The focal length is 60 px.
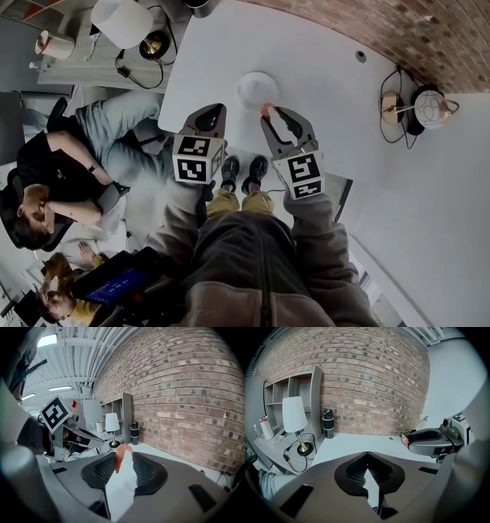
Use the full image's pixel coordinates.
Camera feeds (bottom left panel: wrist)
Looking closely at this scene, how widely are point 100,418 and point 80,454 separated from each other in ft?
3.883

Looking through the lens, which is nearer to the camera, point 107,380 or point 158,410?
point 158,410

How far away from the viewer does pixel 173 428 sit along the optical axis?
0.367 m

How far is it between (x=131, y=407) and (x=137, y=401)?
0.103m

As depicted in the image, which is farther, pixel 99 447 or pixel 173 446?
pixel 173 446

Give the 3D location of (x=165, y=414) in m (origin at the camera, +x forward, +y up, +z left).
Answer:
(0.407, 0.084, -0.329)

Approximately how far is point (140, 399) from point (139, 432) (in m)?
0.378

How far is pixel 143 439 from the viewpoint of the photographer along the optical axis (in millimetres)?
643

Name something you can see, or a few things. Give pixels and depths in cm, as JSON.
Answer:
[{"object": "shrimp", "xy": [123, 449], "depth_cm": 11.8}]

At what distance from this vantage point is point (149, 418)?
53.6cm

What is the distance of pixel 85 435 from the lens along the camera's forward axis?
132 millimetres

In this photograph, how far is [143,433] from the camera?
63.2cm

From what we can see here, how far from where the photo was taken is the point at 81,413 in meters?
1.307

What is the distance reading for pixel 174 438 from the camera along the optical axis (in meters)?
0.367

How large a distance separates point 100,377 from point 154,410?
209.3 cm

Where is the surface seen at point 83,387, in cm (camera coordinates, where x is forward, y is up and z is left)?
(246.7, 200.5, 220.8)

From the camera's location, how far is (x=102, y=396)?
1.516m

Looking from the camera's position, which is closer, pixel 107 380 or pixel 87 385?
pixel 107 380
